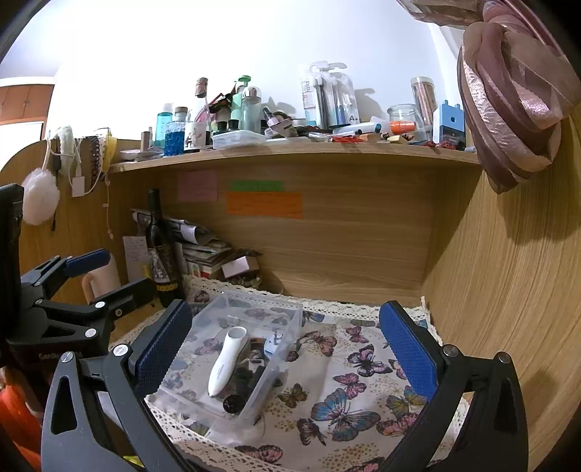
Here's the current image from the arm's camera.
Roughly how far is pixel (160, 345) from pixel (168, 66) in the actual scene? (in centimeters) 90.1 cm.
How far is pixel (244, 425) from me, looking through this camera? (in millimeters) 207 mm.
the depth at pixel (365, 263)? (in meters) 0.512 m.
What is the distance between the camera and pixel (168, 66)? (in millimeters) 541 mm.
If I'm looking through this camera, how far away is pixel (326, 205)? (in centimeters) 50.6 cm.
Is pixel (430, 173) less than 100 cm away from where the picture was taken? Yes.
